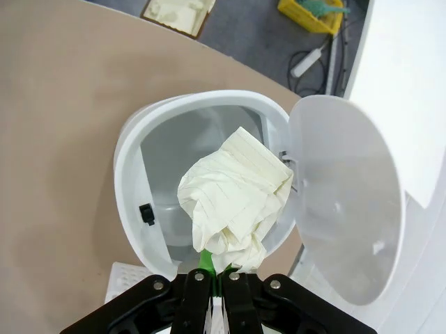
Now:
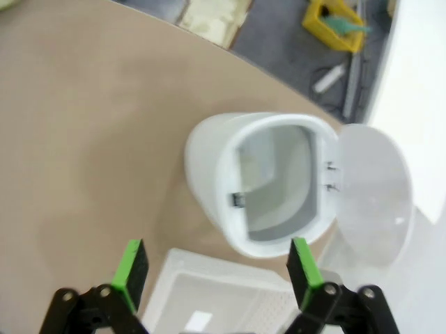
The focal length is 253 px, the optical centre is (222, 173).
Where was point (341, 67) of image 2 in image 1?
[320, 50]
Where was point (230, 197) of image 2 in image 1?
[138, 211]
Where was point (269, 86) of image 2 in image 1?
[216, 65]
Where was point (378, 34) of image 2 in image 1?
[357, 15]
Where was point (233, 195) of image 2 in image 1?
[140, 208]
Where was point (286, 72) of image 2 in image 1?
[262, 58]
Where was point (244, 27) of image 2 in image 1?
[213, 13]
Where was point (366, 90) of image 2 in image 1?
[349, 73]
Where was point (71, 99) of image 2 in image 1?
out of view
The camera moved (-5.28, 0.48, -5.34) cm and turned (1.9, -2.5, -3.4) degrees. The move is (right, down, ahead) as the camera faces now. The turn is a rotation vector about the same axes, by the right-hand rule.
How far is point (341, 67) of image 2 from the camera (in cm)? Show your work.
In image 1: (320, 50)
Lens distortion: too large to triangulate
Depth by eye ≈ 140.9 cm
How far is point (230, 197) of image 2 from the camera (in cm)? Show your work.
In image 1: (138, 211)
Lens distortion: small
Corrected for the turn = (138, 211) rotated by (-1.9, 2.5, 3.4) degrees = (147, 214)
Parallax in x = 147 - 230 = -83 px
Pixels from centre = 147 - 222 = -75 px
Depth = (focal length × move right - pixels from centre × move ahead) / parallax = (253 × (-5.28) - (-75) × (-5.34)) / (-83) = (-1335.84 - 400.5) / (-83) = -1736.34 / (-83) = 20.9 cm
